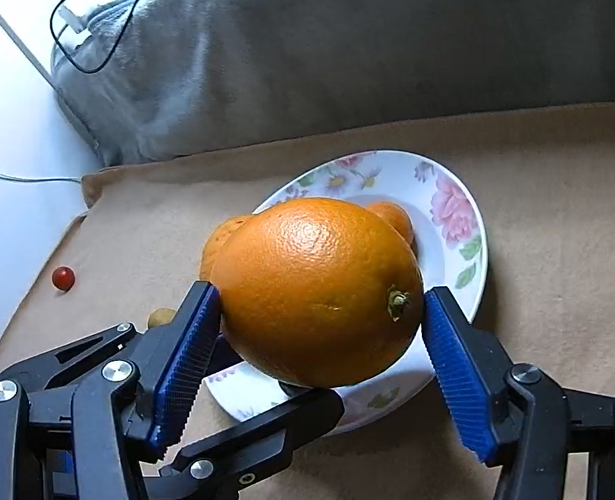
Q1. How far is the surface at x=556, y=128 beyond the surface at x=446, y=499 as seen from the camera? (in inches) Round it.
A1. 2 in

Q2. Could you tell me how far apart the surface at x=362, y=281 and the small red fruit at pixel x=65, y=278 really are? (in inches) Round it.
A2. 19 in

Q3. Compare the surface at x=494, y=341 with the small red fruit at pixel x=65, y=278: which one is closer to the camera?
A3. the surface at x=494, y=341

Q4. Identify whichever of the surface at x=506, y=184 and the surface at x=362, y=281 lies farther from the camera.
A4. the surface at x=506, y=184

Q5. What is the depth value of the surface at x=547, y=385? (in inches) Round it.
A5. 3 in

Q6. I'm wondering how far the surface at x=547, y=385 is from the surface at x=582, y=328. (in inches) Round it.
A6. 4 in

